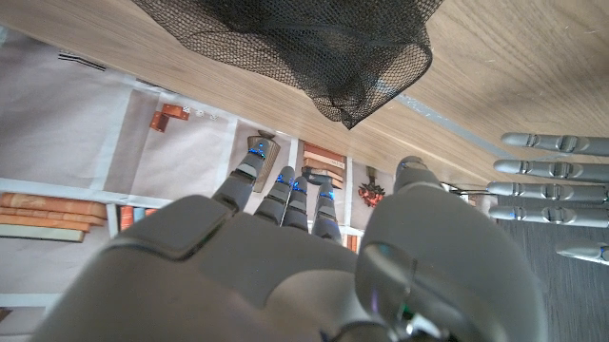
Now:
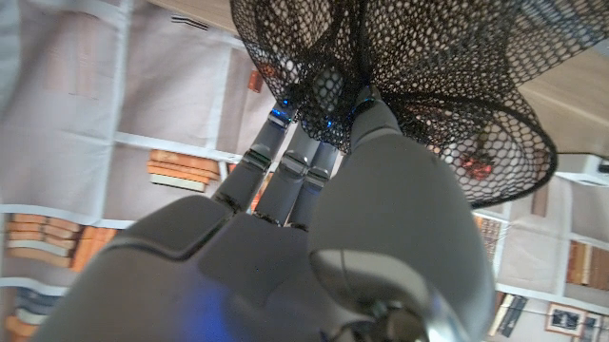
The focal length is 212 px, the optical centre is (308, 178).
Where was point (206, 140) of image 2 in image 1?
[92, 180]
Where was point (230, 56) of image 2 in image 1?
[130, 97]
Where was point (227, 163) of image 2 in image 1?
[118, 206]
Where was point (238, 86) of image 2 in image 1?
[137, 126]
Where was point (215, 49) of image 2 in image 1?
[112, 89]
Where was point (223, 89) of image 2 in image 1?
[119, 127]
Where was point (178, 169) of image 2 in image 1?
[44, 216]
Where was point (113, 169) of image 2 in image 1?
out of view
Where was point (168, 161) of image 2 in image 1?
[30, 206]
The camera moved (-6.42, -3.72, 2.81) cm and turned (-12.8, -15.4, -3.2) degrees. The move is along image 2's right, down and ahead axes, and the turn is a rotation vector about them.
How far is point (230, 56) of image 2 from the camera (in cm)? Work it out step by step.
Same point in image 1: (130, 97)
Lens distortion: small, but non-square pixels can throw off triangulation
Depth by eye ≈ 40.4 cm
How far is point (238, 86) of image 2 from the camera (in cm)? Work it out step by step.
Same point in image 1: (137, 126)
Lens distortion: small, but non-square pixels can throw off triangulation
Depth by eye ≈ 41.2 cm
